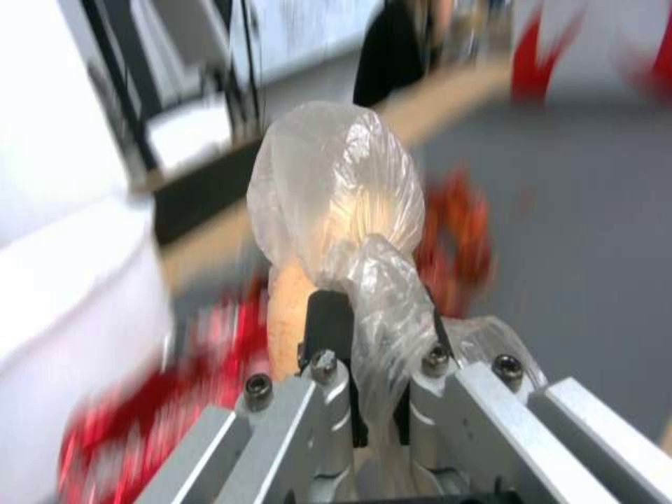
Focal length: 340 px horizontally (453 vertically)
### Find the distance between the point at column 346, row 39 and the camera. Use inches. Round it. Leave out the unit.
107

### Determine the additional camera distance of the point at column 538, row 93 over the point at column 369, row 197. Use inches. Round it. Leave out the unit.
19

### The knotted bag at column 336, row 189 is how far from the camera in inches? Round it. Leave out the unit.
6

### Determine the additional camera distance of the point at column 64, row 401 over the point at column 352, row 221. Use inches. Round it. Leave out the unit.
2

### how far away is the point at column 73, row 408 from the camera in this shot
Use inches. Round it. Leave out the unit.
8

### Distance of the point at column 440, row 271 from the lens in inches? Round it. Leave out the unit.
12

